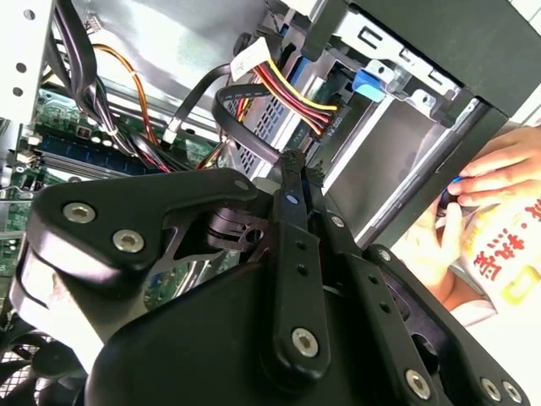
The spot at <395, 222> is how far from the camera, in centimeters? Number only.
21.7

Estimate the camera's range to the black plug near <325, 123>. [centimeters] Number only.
17.6

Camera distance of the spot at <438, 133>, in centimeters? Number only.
19.7

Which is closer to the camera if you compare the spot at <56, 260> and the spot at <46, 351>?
spot at <56, 260>

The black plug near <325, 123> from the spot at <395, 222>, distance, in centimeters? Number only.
8.6

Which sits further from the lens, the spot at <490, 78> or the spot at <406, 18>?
spot at <490, 78>

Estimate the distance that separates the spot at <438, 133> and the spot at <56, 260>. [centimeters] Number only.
20.0

